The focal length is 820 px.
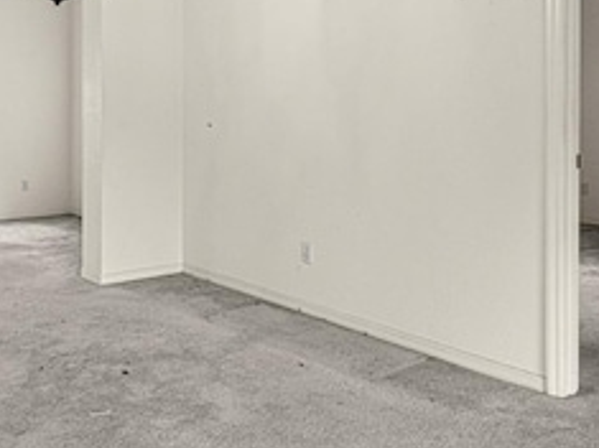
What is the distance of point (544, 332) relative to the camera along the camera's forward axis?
11.2ft

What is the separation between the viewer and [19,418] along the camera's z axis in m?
3.05

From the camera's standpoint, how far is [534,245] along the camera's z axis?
11.1 ft

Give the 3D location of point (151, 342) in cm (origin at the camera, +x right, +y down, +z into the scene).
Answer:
(-72, 55, 400)

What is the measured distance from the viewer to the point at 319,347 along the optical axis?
3.98 meters

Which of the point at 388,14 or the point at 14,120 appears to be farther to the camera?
the point at 14,120

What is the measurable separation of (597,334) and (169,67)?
289 centimetres

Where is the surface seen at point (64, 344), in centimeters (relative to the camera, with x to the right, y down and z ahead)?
(-112, 56, 393)

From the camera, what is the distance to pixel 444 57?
3.61m

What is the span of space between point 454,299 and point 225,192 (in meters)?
1.79

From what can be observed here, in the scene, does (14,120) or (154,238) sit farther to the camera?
(14,120)

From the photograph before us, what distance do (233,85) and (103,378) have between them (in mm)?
2031

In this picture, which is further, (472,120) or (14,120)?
(14,120)

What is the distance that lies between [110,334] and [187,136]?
5.38ft

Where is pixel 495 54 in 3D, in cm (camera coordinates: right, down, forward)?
(80, -70, 339)

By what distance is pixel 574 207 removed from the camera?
10.9 feet

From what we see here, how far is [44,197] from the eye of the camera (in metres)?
8.22

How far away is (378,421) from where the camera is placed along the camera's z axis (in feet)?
10.2

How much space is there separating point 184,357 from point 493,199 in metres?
1.52

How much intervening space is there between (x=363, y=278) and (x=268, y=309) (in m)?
0.70

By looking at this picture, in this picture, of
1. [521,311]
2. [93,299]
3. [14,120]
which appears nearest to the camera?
[521,311]

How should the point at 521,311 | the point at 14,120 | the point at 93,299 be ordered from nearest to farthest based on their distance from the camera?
the point at 521,311, the point at 93,299, the point at 14,120

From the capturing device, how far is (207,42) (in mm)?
4988
